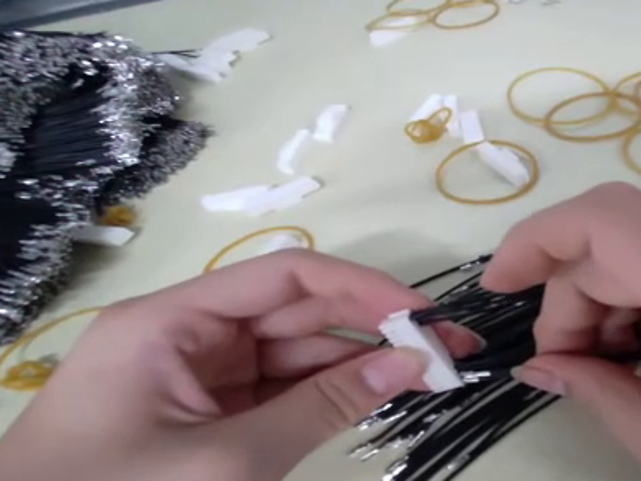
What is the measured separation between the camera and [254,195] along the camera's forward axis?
0.808 feet

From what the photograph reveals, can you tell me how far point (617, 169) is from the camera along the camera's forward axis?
0.578 ft

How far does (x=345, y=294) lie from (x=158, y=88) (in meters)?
0.259

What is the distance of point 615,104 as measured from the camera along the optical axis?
201mm

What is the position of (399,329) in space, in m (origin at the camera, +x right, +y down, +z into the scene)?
(0.019, 0.029, 0.129)

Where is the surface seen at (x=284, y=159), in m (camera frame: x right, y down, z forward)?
(-0.013, -0.048, 0.258)

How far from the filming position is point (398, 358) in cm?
13.0

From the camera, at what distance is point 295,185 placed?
243 mm

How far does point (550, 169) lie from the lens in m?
0.192

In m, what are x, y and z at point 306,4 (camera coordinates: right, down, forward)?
(-0.005, -0.220, 0.401)

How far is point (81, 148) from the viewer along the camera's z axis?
0.290 metres

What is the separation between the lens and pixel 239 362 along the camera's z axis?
0.154m

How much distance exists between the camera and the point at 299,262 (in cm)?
13.6
